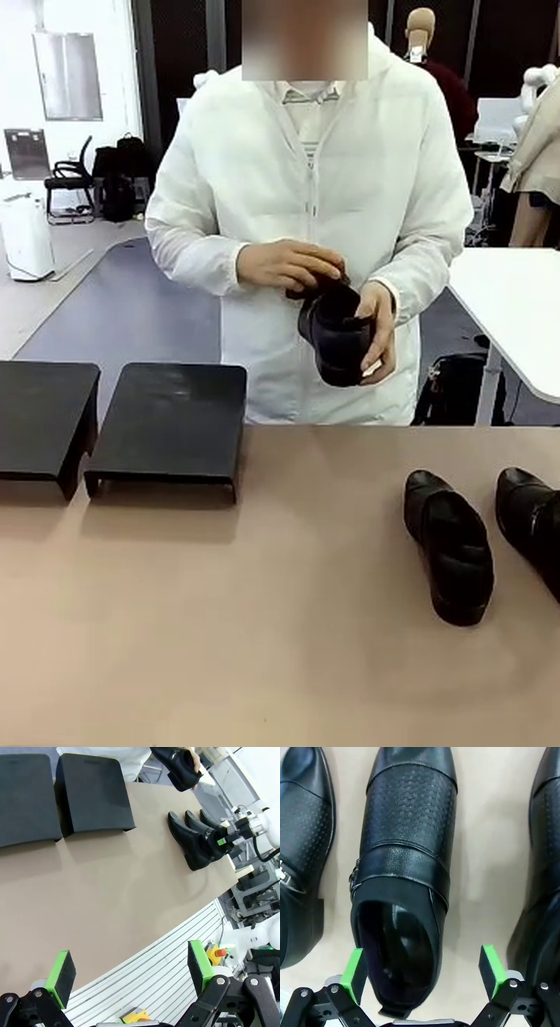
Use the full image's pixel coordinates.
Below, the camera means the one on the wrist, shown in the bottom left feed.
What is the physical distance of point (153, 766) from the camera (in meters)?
2.317

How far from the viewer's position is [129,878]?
2.106ft

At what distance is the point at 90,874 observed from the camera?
0.564 metres

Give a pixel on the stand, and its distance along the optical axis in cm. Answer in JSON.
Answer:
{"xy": [10, 802], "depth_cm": 39.2}

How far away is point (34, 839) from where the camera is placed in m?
0.430

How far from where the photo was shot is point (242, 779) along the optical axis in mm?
2861

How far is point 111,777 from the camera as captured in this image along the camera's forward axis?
59.6 centimetres

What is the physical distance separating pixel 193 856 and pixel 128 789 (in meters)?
0.370

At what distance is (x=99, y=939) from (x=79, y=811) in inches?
13.18

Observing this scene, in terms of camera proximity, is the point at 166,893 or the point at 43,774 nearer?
the point at 43,774

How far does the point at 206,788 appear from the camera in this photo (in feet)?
10.977

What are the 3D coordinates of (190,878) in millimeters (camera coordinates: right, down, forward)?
(201, -31, 827)

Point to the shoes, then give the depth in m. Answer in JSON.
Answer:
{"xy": [188, 843], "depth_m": 0.804}

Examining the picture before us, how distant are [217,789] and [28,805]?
391.5 centimetres

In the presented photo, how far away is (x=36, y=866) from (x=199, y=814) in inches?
35.14

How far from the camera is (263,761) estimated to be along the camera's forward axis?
258.8 cm

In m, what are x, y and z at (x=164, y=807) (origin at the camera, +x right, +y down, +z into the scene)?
(0.110, -0.349, 0.890)

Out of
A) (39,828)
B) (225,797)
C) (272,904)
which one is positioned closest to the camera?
(39,828)

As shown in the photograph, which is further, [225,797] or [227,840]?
[225,797]
